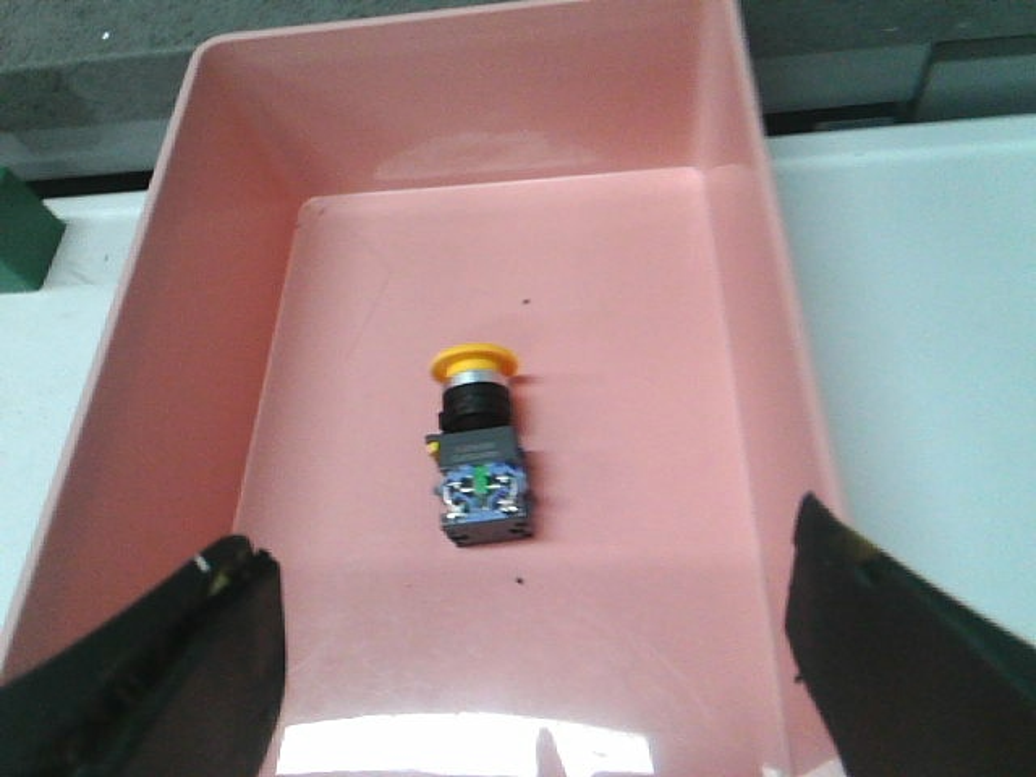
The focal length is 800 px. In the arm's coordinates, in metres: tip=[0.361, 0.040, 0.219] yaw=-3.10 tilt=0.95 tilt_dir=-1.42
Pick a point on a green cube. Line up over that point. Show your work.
Green cube: pixel (29, 230)
Going straight down, the gripper lands at: (620, 768)
Gap right in the image ≈ -0.294 m
Gap up in the image ≈ 0.266 m
Image right, in the arm's axes = (cos(yaw), sin(yaw)) = (cos(-3.10), sin(-3.10)) = (-0.999, -0.042)
Image up, in the arm's axes = (-sin(yaw), cos(yaw)) = (0.042, -0.999)
Move = gap right * image right + gap up * image up = -0.294 * (-0.999, -0.042) + 0.266 * (0.042, -0.999) = (0.305, -0.253) m
Goal = tip + move = (0.361, 0.040) + (0.305, -0.253) = (0.666, -0.213) m
Distance to move = sqrt(0.305^2 + (-0.253)^2) = 0.396 m
Lined up before moving (within 0.02 m)? 0.396 >= 0.02, so no
